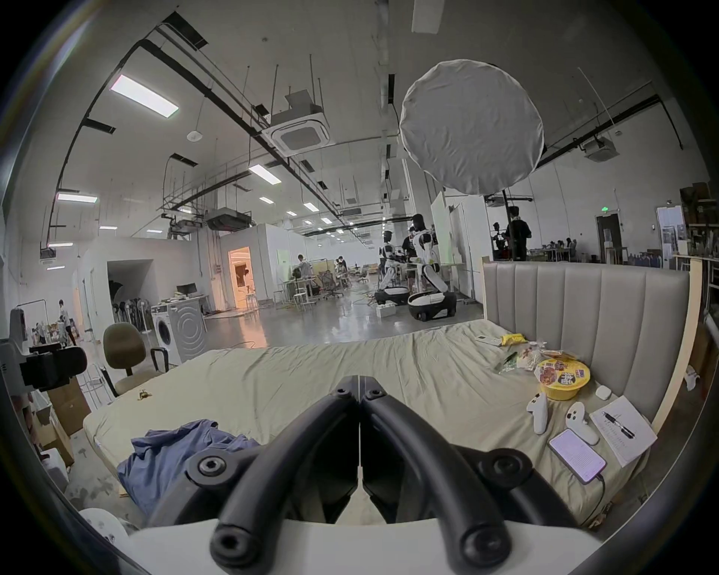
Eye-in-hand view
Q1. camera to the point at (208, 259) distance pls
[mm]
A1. 6471

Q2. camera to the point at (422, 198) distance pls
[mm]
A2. 5834

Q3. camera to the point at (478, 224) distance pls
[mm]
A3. 2674

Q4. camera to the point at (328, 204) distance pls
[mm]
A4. 7793

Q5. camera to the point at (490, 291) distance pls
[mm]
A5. 1068

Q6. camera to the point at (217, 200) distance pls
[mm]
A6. 6422

